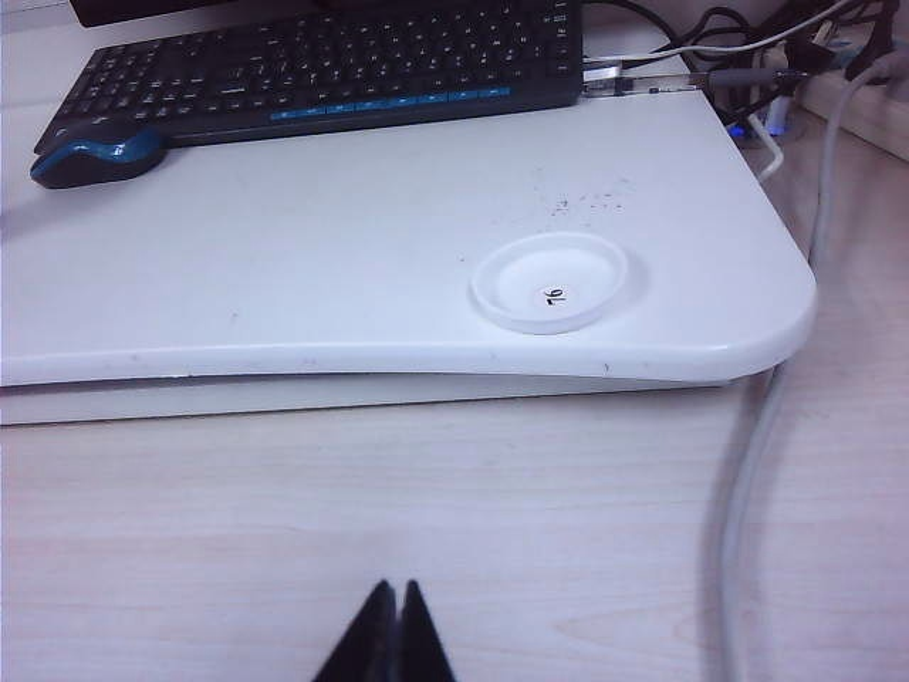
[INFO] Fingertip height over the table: 141mm
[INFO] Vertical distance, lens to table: 228mm
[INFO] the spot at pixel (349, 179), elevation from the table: 57mm
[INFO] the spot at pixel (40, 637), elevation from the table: 0mm
